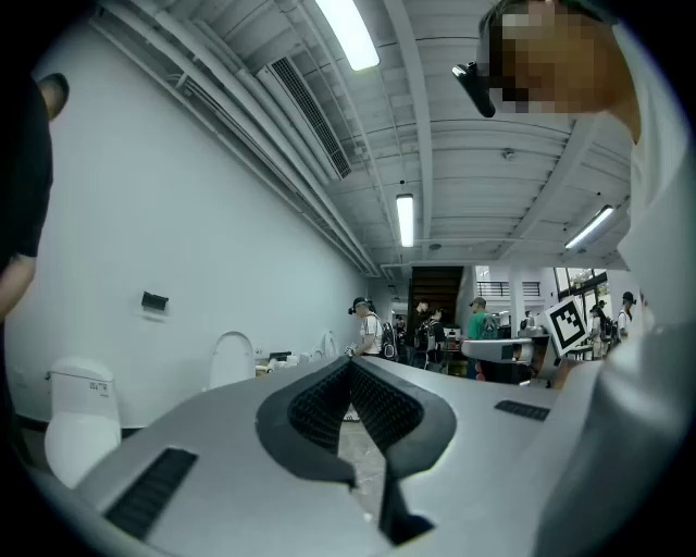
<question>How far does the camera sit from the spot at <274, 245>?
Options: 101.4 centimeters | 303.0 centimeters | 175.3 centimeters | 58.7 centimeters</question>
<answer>175.3 centimeters</answer>
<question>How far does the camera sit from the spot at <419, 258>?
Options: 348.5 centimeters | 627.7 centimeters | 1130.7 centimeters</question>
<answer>348.5 centimeters</answer>
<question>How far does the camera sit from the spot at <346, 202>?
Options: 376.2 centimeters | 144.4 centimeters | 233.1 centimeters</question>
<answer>233.1 centimeters</answer>
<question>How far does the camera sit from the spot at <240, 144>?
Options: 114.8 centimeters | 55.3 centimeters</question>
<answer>114.8 centimeters</answer>
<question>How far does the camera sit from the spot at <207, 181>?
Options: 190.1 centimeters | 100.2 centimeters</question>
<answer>100.2 centimeters</answer>
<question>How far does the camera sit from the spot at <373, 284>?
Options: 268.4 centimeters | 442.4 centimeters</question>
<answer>442.4 centimeters</answer>
